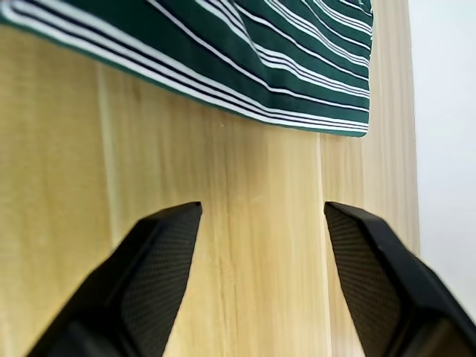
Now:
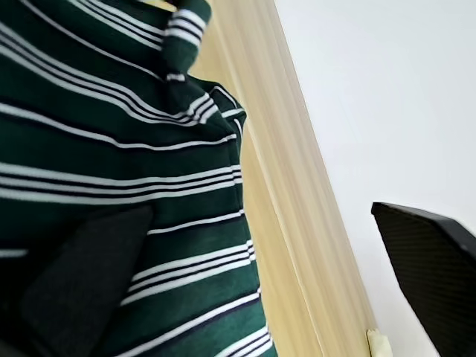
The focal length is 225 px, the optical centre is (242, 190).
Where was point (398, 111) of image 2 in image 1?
out of view
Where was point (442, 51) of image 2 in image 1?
out of view
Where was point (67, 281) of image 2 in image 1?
on the gripper
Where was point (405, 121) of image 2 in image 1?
out of view
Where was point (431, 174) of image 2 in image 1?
out of view
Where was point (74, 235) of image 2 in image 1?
on the gripper
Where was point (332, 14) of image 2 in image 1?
out of view
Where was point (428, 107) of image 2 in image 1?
out of view
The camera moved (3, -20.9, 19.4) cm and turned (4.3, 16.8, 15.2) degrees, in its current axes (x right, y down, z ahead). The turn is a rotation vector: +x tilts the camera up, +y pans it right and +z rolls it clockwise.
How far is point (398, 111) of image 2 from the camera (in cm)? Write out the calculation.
In image 1: out of view, so can't triangulate
Estimated depth ≈ 46.5 cm
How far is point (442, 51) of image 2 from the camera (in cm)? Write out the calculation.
In image 1: out of view, so can't triangulate
Estimated depth ≈ 41.1 cm
